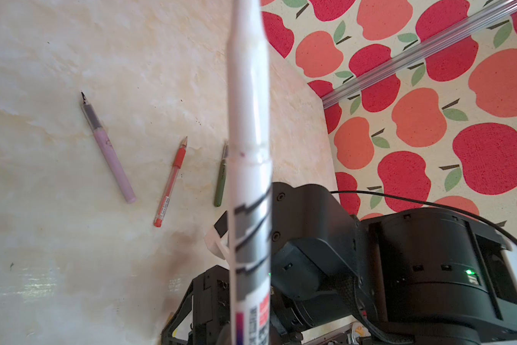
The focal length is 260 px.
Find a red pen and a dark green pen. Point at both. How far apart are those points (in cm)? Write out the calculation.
Red pen: pixel (182, 146), depth ≈ 37.2 cm
Dark green pen: pixel (218, 197), depth ≈ 40.2 cm
Offset in the image plane ≈ 8.5 cm
Depth offset = 40.2 - 37.2 = 3.0 cm
Straight-line distance = sqrt(offset in the image plane^2 + depth offset^2) = sqrt(8.5^2 + 3.0^2) = 9.0 cm
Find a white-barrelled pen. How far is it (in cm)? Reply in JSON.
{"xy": [249, 152], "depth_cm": 5.4}
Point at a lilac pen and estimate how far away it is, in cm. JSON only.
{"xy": [98, 132], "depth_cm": 28.1}
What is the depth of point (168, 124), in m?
0.372
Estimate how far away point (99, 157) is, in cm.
28.5
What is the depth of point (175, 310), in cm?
30.7
